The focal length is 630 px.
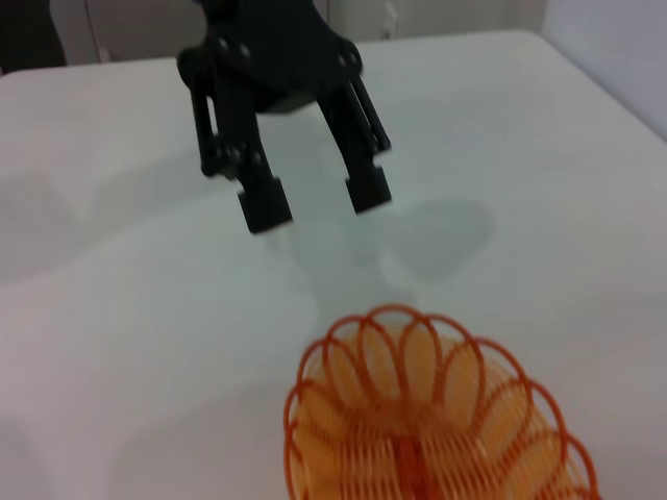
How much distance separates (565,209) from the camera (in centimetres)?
52.2

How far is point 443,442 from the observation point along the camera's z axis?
1.072 ft

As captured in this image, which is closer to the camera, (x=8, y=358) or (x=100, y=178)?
(x=8, y=358)

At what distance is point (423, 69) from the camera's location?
0.688m

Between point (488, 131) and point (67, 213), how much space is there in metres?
0.377

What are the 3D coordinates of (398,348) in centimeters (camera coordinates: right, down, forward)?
(3.2, 5.4, 34.9)

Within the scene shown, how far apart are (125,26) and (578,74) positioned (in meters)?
1.455

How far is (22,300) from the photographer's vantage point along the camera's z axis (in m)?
0.410

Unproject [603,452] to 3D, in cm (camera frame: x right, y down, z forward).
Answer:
(14.8, 11.3, 35.9)

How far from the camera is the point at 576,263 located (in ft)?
1.558

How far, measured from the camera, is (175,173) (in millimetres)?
519

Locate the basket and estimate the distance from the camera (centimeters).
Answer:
(438, 416), 33.7 centimeters

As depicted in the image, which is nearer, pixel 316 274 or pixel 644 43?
pixel 316 274

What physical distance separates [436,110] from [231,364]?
35.5 centimetres

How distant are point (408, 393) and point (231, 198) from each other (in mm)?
232

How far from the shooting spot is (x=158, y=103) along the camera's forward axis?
598 mm

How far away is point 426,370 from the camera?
347 mm

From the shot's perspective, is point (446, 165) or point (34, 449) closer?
point (34, 449)
